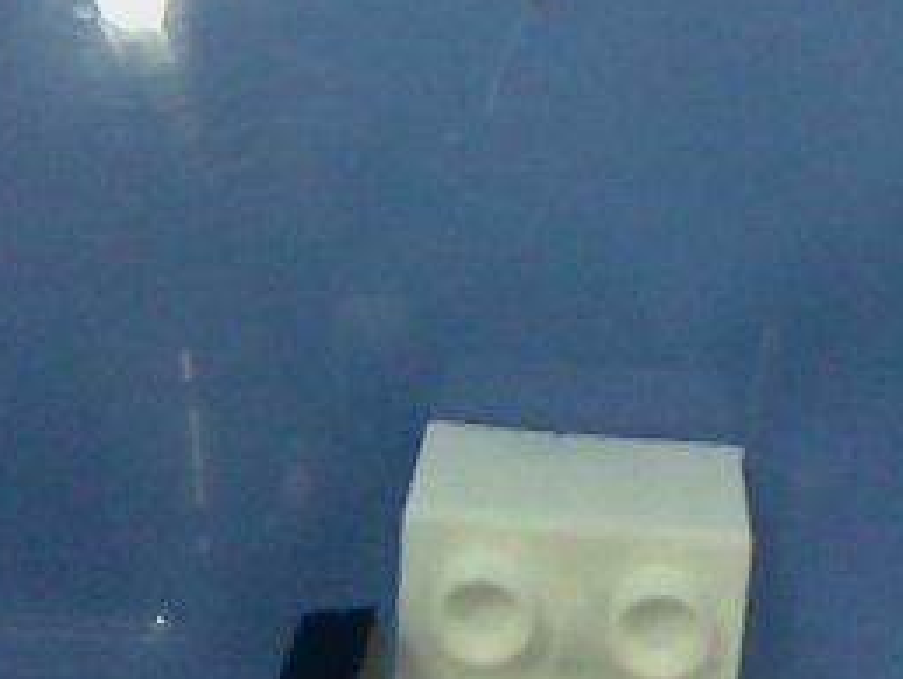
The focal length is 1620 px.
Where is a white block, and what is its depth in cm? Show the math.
Location: (572, 565)
Endpoints: (399, 616), (741, 645)
Size in pixels = sqrt((741 - 399)^2 + (645 - 616)^2) = 343 px
True size: about 3.1 cm
Distance = focal length * true size / size in pixels = 1620 * 3.1 / 343 = 14.6 cm
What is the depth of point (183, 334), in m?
0.165
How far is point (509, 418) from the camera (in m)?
0.166
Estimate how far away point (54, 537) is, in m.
0.171
